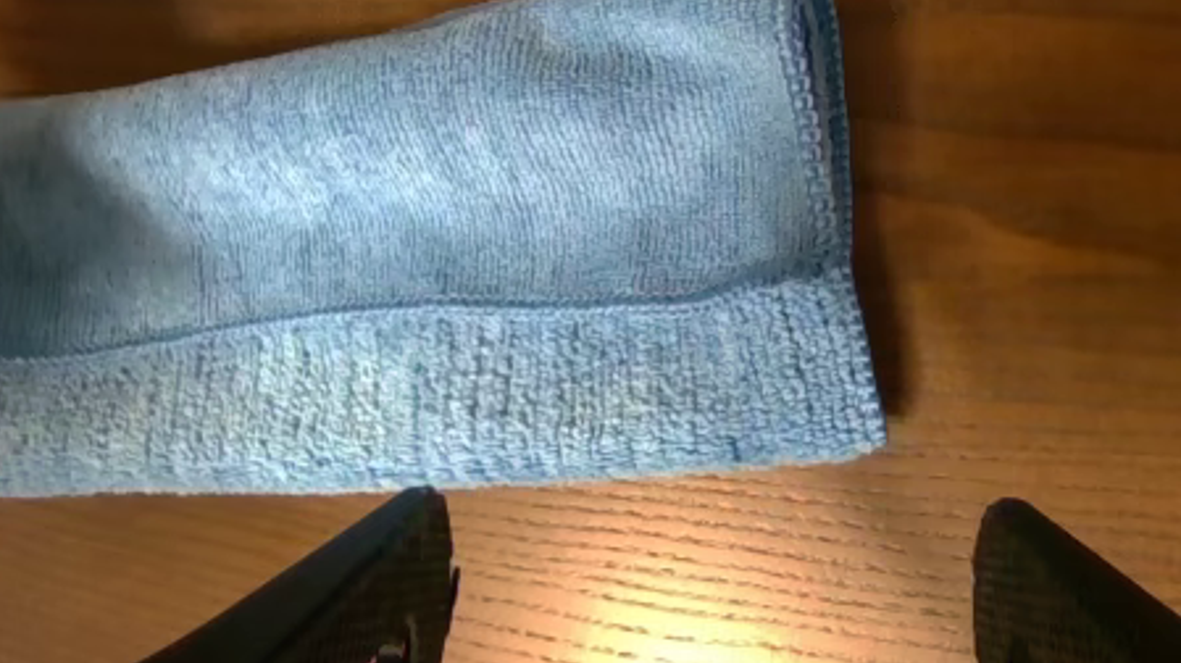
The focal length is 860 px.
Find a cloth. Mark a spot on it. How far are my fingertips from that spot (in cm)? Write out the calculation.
Where the fingertips would meet: pixel (708, 565), depth ≈ 9.5 cm
Cloth: pixel (440, 253), depth ≈ 18.9 cm
Ahead = object depth − fingertip depth = 18.9 − 9.5 = 9.4 cm
Right of the fingertips ≈ -6.0 cm
Down from the fingertips ≈ -3.4 cm
Distance = √(ahead² + right² + down²) = √(9.4² + (-6.0)² + (-3.4)²) = 11.7 cm
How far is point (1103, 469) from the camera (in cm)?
16.1
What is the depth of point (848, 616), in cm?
17.4
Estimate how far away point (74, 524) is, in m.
0.243
